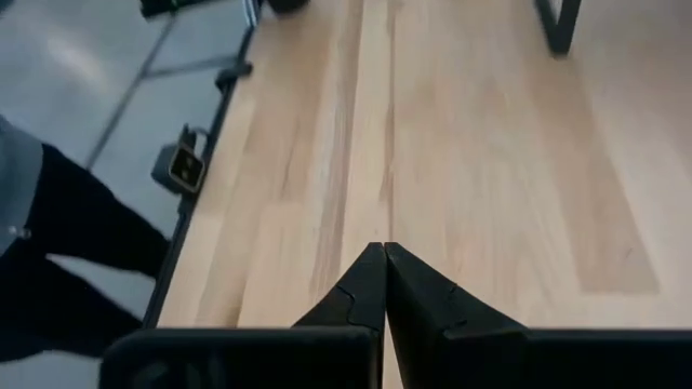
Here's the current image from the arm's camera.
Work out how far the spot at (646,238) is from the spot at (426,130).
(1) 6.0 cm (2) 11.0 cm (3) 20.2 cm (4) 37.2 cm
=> 3
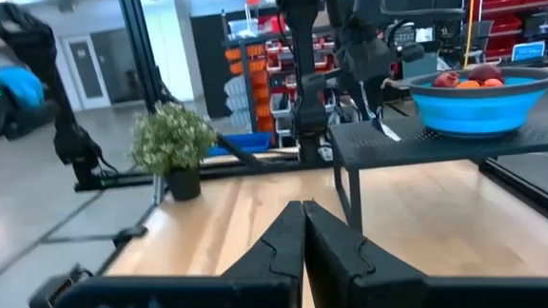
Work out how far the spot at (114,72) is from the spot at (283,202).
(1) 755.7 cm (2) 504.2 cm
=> 2
